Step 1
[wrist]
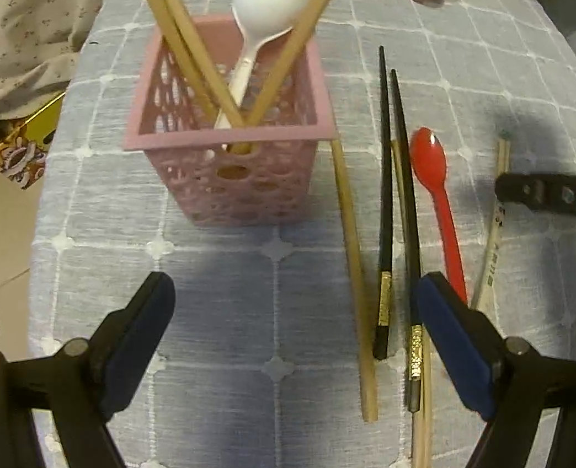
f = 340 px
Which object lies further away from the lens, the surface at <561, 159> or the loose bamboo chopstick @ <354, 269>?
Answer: surface at <561, 159>
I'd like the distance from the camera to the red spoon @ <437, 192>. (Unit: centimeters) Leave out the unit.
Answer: 21.3
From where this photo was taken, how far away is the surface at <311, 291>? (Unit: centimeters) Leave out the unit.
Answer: 19.5
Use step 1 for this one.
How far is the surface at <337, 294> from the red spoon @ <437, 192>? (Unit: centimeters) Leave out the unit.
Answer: 9.7
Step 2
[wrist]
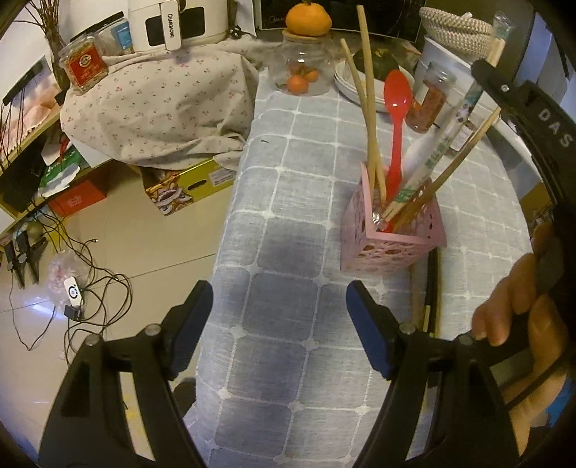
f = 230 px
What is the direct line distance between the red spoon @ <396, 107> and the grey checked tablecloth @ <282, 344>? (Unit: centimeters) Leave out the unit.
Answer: 25.2
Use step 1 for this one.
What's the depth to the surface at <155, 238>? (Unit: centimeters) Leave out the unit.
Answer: 20.0
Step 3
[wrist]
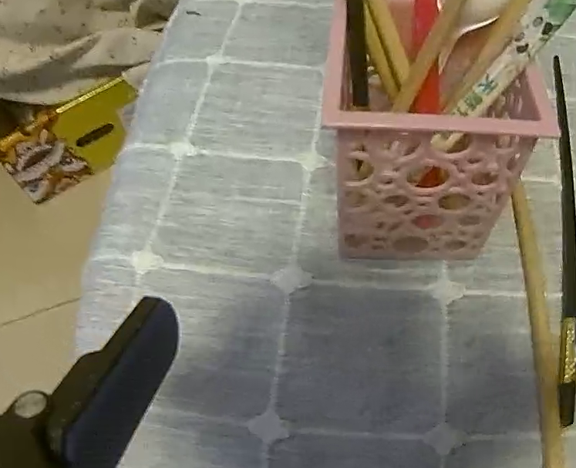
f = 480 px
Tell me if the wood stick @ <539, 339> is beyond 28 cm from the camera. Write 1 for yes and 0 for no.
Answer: 0
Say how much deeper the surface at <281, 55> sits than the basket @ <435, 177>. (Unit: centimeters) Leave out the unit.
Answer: 12.4
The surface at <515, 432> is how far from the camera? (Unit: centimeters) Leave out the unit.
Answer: 17.5
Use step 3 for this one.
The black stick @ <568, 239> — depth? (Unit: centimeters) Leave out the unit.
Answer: 21.3
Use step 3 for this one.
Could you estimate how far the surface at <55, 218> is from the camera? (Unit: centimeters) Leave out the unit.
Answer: 62.6
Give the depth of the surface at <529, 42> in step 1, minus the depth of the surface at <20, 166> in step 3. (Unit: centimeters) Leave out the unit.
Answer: -27.9
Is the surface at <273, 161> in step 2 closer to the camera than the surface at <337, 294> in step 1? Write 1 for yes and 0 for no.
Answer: 0
